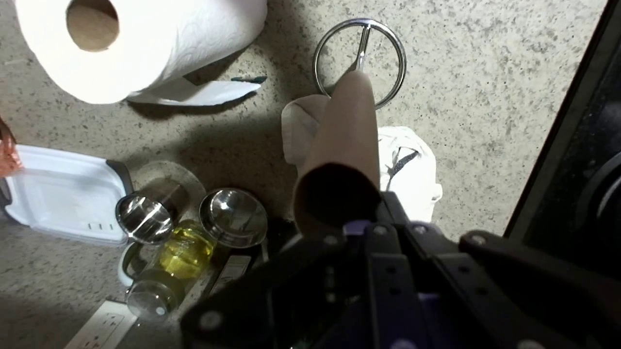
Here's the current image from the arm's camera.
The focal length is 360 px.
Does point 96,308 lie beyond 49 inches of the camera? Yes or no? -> no
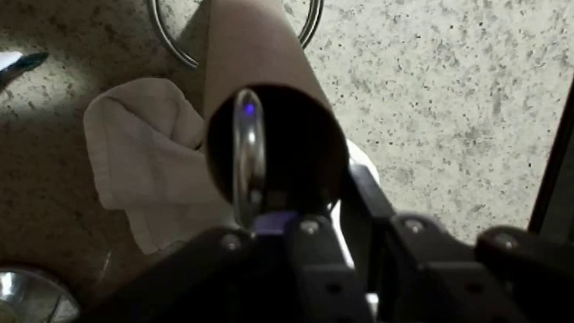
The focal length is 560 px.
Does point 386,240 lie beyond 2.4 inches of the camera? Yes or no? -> yes
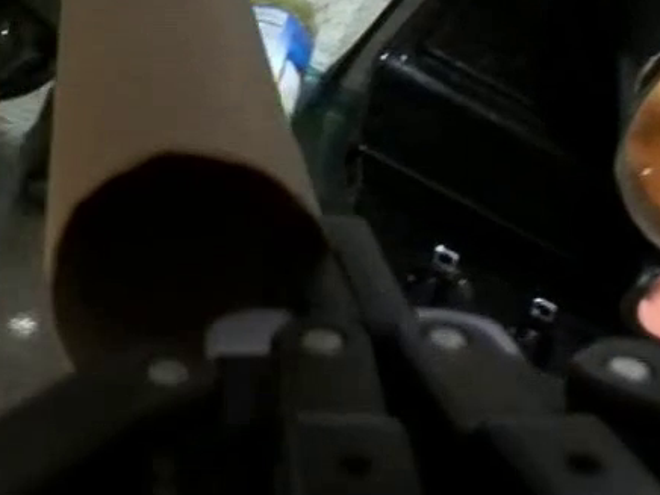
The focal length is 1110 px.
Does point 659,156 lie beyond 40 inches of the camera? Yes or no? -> no
